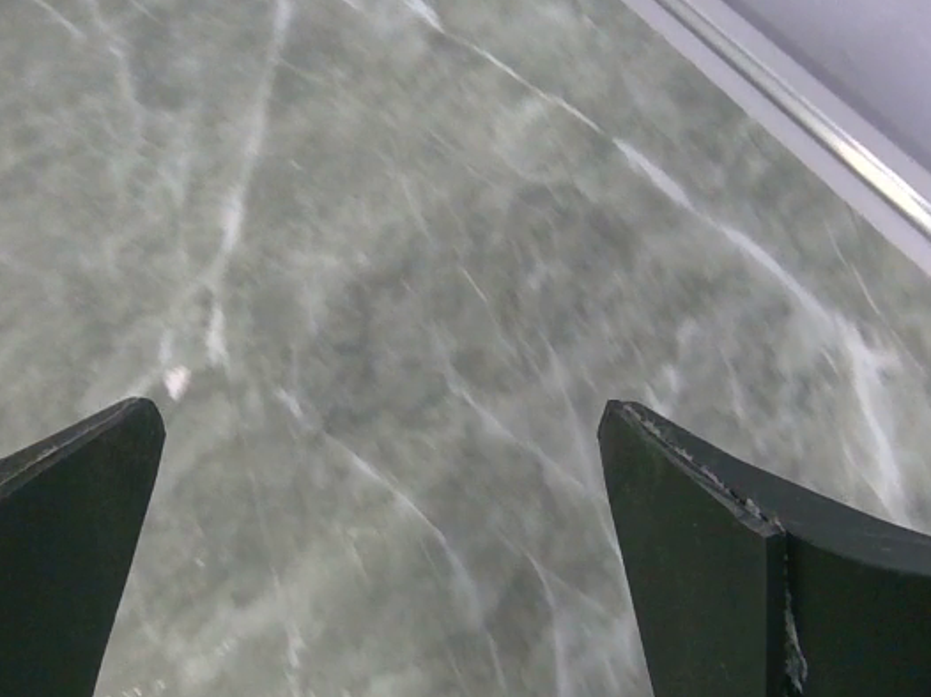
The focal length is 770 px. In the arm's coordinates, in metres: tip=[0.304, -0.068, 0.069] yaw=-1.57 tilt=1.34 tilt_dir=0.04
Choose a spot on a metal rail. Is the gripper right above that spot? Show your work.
Metal rail: pixel (868, 167)
Where the gripper would land: (426, 497)
Offset right in the picture ≈ 0.138 m
Offset up in the picture ≈ 0.099 m
Picture right, in the arm's axes = (cos(yaw), sin(yaw)) = (cos(-1.57), sin(-1.57)) = (0.001, -1.000)
Picture up, in the arm's axes = (-sin(yaw), cos(yaw)) = (1.000, 0.001)
Move = offset right · picture right + offset up · picture up = 0.138 · (0.001, -1.000) + 0.099 · (1.000, 0.001) = (0.099, -0.138) m
New position = tip + move = (0.304, -0.068) + (0.099, -0.138) = (0.403, -0.206) m
Length of the move = √(0.099² + (-0.138)²) = 0.170 m
Lined up (within 0.02 m)? 0.170 ≥ 0.02, so no
